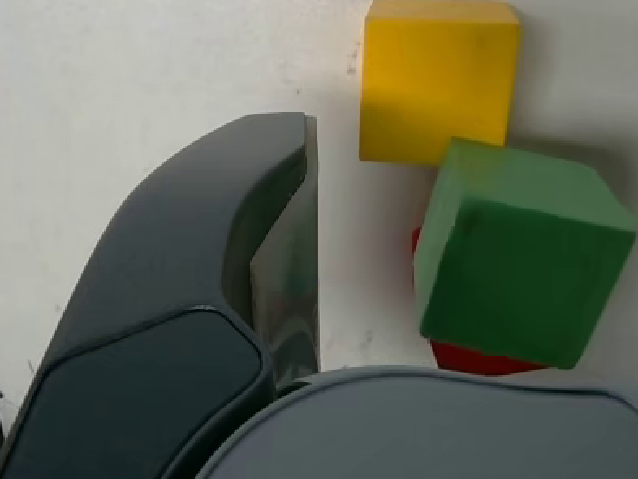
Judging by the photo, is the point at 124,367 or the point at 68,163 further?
the point at 68,163

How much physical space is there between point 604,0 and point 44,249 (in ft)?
0.740

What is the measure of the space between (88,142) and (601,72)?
179mm

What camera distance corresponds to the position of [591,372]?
0.254 metres

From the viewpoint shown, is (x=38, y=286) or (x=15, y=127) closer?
(x=15, y=127)

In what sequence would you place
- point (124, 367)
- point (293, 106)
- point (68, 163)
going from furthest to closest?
1. point (68, 163)
2. point (293, 106)
3. point (124, 367)

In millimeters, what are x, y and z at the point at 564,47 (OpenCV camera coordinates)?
(76, -59, 194)

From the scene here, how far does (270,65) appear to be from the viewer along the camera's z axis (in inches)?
8.25

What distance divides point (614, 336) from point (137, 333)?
0.708 feet

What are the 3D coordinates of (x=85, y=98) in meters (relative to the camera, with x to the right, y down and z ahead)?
(-0.085, -0.051, 0.224)

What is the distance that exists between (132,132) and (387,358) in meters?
0.135

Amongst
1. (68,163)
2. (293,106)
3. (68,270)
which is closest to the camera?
(293,106)

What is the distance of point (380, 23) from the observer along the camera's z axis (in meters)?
0.158

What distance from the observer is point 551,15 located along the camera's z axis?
19.0 cm

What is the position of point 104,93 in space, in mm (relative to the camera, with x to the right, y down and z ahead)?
(-77, -53, 223)

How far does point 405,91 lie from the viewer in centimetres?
16.6

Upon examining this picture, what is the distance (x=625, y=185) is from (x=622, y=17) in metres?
0.056

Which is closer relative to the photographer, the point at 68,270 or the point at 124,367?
the point at 124,367

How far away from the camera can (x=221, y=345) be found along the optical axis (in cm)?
7.3

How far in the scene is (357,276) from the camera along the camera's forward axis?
246 millimetres

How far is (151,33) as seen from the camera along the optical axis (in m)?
0.209

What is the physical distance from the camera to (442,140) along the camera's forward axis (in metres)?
0.170

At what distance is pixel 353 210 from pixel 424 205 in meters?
0.026
